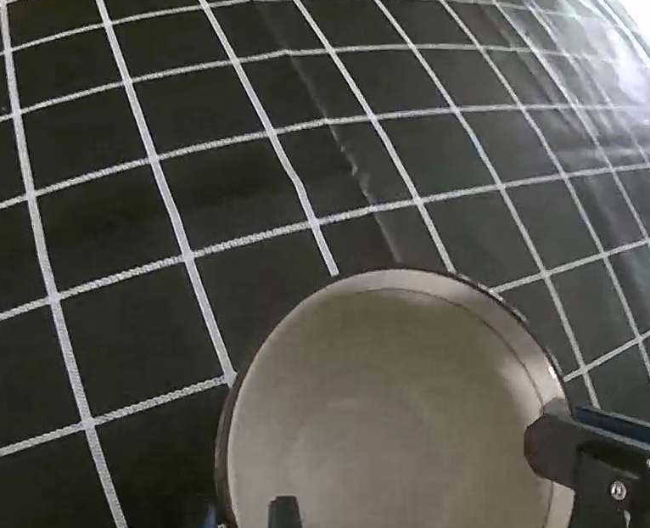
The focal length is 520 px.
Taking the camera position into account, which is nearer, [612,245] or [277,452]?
[277,452]

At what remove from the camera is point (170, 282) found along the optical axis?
0.18 meters

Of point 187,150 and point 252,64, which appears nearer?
point 187,150

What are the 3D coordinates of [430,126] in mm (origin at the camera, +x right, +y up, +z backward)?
(52, 68, -243)

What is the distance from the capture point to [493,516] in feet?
0.45

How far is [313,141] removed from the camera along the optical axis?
219mm

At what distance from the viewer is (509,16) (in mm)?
319

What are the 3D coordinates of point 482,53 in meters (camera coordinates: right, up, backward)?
(0.096, 0.128, -0.285)

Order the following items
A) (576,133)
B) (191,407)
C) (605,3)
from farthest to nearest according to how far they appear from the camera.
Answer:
(605,3) → (576,133) → (191,407)

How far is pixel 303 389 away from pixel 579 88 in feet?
0.96

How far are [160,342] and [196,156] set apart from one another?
78mm

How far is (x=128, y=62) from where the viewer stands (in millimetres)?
215

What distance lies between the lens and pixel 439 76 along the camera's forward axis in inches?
10.32

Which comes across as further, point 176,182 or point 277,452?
point 176,182

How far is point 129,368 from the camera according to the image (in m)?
0.16

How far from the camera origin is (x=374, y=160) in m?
0.22

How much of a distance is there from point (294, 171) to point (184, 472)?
12.3 cm

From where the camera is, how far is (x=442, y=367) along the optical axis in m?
0.15

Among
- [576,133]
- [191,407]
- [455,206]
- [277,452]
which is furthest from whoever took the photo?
[576,133]

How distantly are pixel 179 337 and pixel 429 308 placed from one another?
0.272 ft

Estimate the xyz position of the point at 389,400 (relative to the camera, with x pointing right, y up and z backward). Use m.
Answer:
(0.019, -0.038, -0.144)

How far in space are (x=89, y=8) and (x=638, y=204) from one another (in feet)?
1.05
